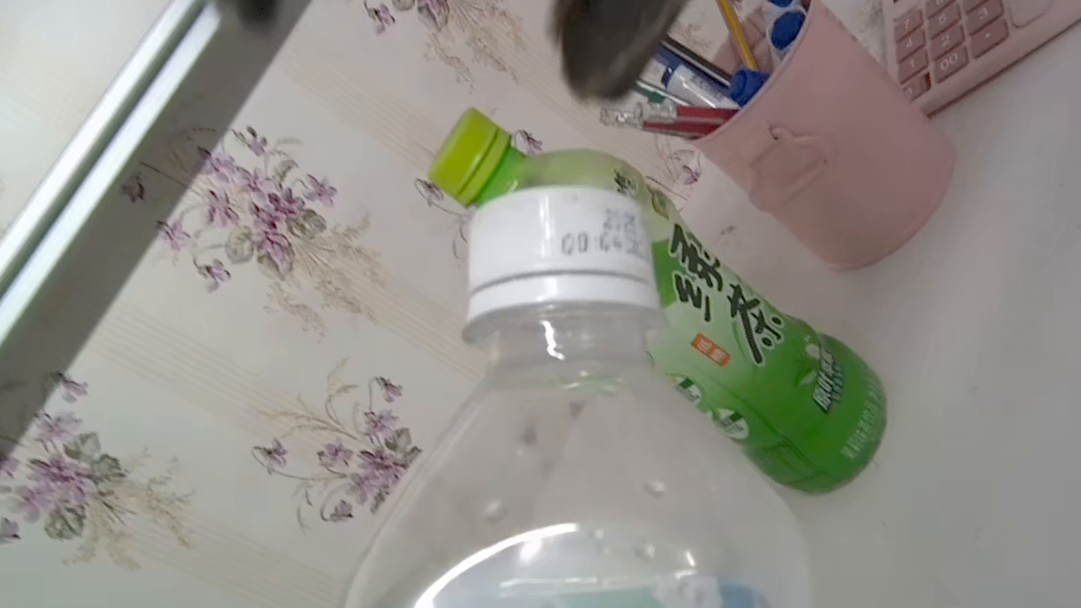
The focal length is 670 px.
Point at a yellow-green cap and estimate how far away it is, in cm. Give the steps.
Pixel: (475, 149)
Opposite edges: (446, 192), (492, 121)
Span in the image = √((492 - 446)² + (192 - 121)²) = 85 px
Actual span ≈ 2.9 cm
Distance from the camera = focal length × actual span / span in the image = 670 × 2.9 / 85 = 22.9 cm
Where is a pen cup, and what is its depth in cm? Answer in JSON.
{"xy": [829, 149], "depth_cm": 32.5}
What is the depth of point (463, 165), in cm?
23.8
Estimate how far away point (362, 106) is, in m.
0.54
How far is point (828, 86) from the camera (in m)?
0.32
